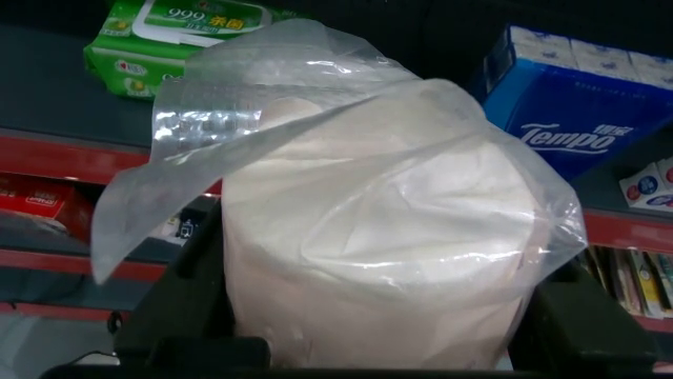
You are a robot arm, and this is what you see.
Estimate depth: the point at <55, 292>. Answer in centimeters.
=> 96.8
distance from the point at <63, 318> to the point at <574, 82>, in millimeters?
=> 1352
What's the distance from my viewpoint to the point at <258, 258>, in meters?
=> 0.074
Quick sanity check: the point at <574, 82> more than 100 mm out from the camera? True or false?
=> true
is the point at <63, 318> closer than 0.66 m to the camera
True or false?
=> false
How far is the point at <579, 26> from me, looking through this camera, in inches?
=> 21.1
